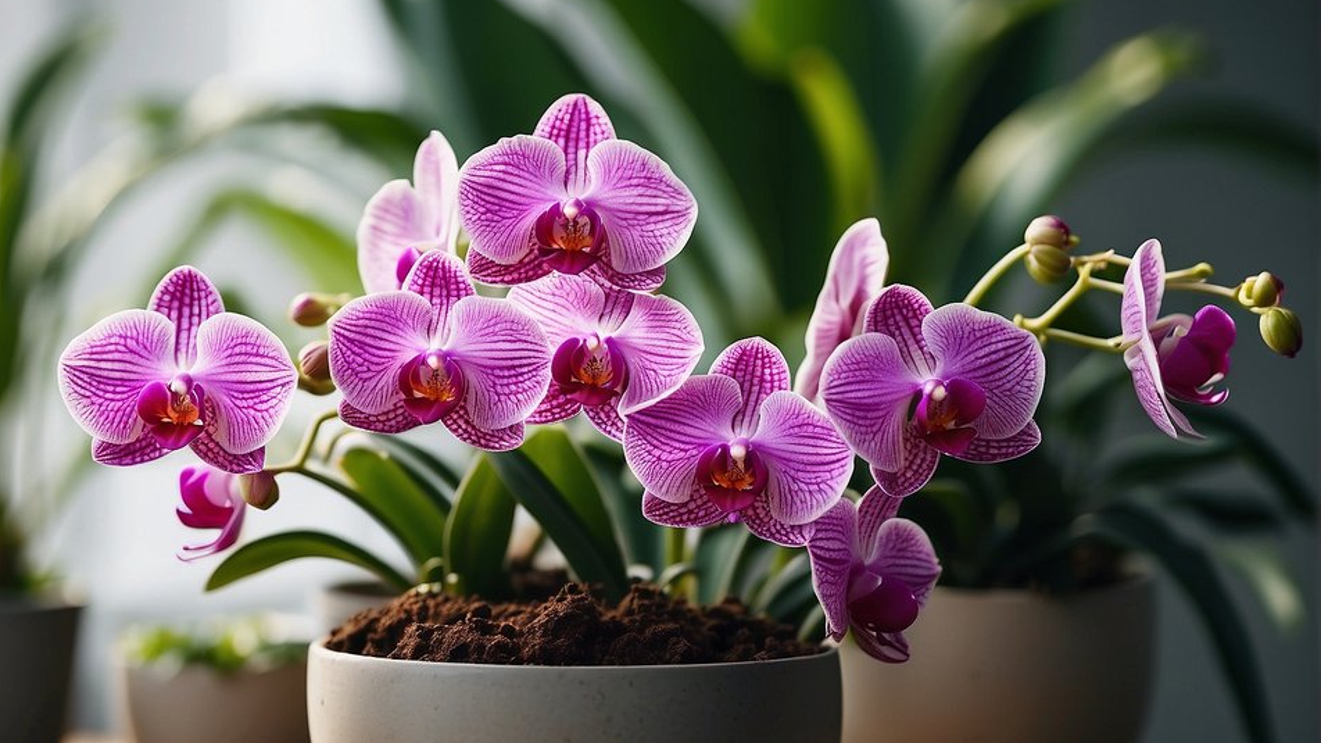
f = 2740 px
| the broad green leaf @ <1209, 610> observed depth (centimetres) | 126.5 |
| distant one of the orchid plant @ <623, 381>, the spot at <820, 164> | spot at <820, 164> |
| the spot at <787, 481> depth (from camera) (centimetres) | 103.1 |
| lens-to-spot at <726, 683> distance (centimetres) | 105.0 |
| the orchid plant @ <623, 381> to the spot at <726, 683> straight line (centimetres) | 12.4 |
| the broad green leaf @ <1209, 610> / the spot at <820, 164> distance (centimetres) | 41.7 |
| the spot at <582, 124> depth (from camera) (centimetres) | 103.7 |
